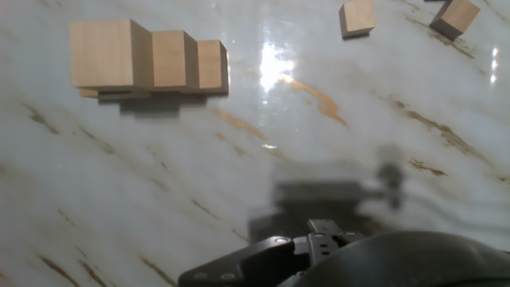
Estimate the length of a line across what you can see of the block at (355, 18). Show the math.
Physical size ≈ 3.4 cm
Edge pixels: (340, 20), (373, 16)
Size in the image = √((373 - 340)² + (20 - 16)²) = 33 px
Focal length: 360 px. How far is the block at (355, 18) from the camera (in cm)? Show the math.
Distance from the camera = focal length · physical size / size in the image = 360 · 3.4 / 33 = 37.1 cm
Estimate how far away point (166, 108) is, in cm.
42.1
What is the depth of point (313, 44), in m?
0.410
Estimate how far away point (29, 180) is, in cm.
43.1
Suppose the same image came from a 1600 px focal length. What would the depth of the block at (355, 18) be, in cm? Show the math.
Distance from the camera = focal length · physical size / size in the image = 1600 · 3.4 / 33 = 164.8 cm
